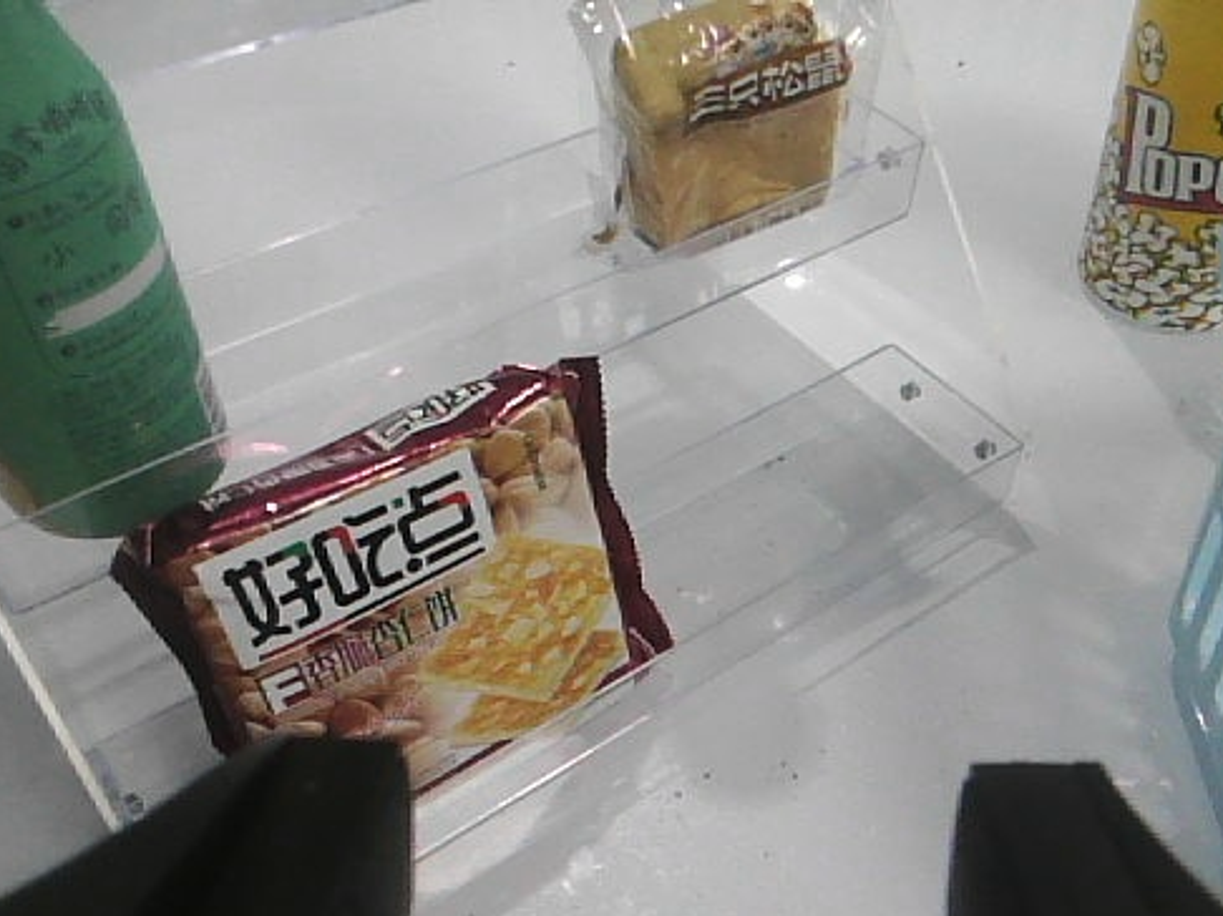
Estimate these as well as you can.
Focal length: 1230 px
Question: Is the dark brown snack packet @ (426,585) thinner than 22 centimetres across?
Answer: Yes

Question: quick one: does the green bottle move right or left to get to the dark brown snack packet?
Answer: Right

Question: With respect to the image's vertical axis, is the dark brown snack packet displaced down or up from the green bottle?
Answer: Down

